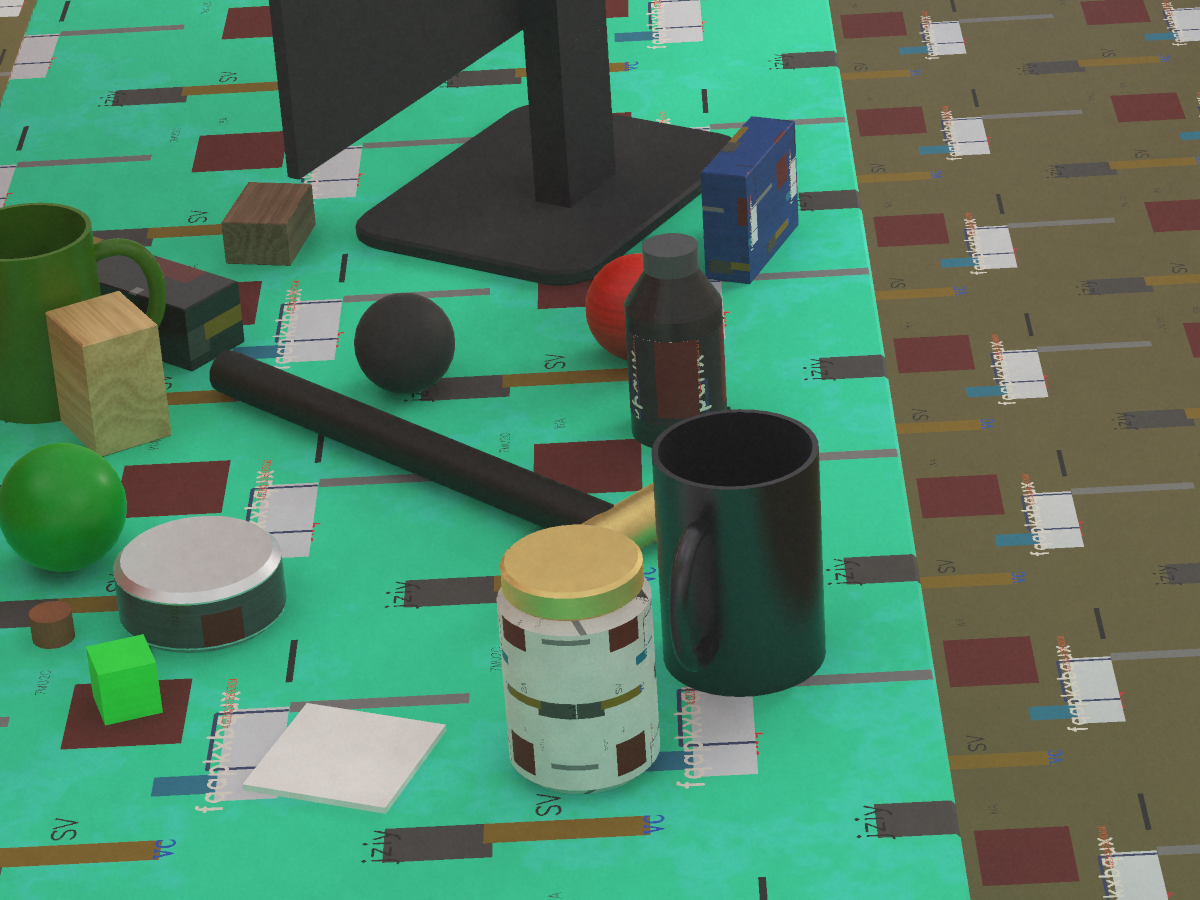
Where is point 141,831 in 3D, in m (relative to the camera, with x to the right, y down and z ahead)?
(-0.212, 0.176, 1.707)

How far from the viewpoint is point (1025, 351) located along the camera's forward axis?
342.6cm

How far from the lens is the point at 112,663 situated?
5.854ft

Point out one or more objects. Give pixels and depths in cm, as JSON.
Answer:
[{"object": "can", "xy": [200, 584], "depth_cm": 183.3}, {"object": "bottle", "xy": [673, 339], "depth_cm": 196.7}]

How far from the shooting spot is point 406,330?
80.40 inches

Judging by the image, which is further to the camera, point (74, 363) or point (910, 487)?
point (910, 487)

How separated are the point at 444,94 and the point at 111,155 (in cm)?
22.6

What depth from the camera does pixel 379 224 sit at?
2.25 m

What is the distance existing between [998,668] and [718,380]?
1.01 meters

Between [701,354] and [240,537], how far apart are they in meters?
0.28

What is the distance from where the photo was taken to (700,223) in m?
2.25

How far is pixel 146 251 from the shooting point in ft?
6.81

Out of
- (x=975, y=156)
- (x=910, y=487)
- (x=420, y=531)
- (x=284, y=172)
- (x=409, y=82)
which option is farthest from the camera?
(x=975, y=156)

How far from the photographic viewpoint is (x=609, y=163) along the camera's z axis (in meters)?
2.29

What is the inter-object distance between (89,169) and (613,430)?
1.697 feet

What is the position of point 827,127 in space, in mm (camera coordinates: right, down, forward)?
(146, -207, 2370)

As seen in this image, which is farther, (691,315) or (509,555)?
(691,315)

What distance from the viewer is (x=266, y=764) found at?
5.722ft
